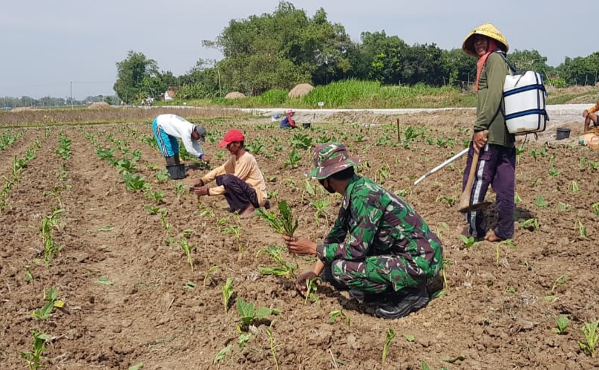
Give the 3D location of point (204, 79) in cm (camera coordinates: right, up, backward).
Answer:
(-1416, 1566, -7455)

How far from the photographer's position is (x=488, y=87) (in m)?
4.88

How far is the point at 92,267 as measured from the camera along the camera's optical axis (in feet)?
16.9

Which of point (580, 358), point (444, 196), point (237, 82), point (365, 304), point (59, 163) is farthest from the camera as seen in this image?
point (237, 82)

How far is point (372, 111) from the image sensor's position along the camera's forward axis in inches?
1098

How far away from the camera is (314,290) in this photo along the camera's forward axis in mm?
4103

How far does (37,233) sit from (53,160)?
22.9 ft

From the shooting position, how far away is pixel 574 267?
4.50m

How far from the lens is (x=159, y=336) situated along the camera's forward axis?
373 centimetres

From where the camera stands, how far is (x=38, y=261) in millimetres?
4946

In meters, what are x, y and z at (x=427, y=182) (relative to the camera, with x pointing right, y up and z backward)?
(2.00, 0.04, -7.90)

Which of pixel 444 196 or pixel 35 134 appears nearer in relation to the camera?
pixel 444 196

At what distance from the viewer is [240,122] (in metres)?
26.0

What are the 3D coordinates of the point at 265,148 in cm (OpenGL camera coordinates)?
(-82, 87, -1207)

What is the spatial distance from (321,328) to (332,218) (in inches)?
114

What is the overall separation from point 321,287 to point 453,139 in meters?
8.96

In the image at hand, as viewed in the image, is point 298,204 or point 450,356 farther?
point 298,204

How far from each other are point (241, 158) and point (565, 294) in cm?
402

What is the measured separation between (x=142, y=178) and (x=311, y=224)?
10.9 feet

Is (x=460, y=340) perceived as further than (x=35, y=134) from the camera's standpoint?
No

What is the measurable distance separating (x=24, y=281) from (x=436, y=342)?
352 centimetres

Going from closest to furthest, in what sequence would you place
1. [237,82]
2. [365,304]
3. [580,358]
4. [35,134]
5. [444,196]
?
[580,358], [365,304], [444,196], [35,134], [237,82]

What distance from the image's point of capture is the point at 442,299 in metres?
4.02
